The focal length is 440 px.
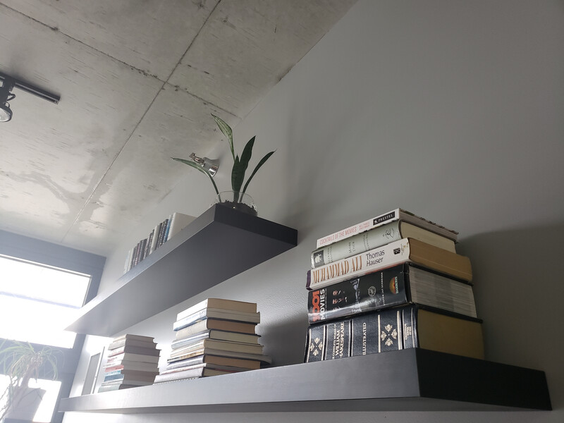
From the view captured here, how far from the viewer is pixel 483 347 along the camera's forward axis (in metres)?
0.82

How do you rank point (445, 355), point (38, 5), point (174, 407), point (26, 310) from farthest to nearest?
1. point (26, 310)
2. point (38, 5)
3. point (174, 407)
4. point (445, 355)

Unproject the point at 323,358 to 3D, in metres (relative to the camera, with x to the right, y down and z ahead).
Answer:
(0.08, 0.28, 0.83)

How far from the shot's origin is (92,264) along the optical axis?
4.07 metres

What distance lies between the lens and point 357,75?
4.80 ft

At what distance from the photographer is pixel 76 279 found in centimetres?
400

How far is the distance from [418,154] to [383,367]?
65 cm

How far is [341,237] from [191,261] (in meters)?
0.95

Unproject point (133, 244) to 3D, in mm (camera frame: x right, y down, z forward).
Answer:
(-1171, 264, 3445)

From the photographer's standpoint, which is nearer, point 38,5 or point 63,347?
point 38,5

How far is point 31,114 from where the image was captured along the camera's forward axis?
237 cm

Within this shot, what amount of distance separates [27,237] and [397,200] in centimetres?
371

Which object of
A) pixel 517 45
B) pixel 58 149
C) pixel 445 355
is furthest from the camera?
pixel 58 149

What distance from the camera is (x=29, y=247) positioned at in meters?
3.82

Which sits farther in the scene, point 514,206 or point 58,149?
point 58,149

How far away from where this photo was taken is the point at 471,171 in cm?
97

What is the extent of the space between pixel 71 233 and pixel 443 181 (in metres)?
3.51

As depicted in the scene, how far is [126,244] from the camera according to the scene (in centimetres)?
363

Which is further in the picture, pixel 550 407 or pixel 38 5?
pixel 38 5

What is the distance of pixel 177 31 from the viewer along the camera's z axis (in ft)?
6.00

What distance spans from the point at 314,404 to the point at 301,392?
174mm

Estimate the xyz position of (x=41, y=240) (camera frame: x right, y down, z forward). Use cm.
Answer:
(-215, 25, 389)

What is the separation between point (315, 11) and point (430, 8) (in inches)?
21.3
